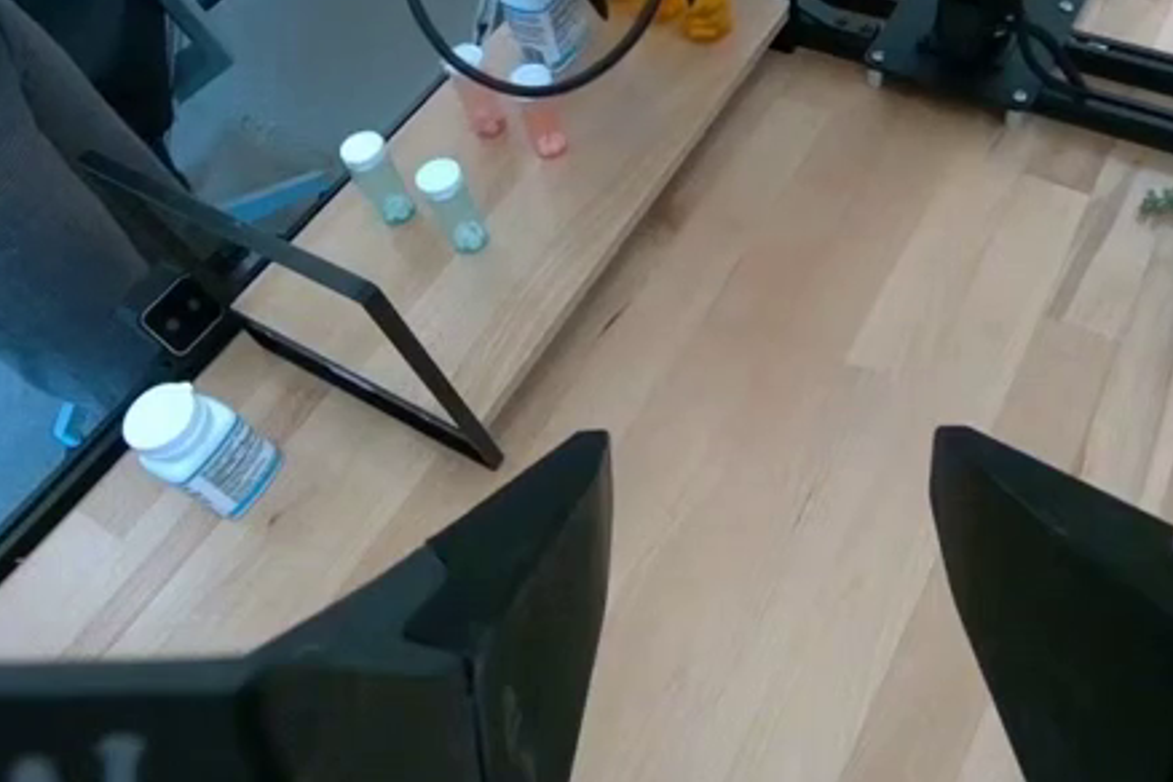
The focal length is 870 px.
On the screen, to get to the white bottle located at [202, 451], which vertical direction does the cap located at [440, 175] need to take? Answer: Down
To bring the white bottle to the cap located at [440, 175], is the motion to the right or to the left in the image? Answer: Right
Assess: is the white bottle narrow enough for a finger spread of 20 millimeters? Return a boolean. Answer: False
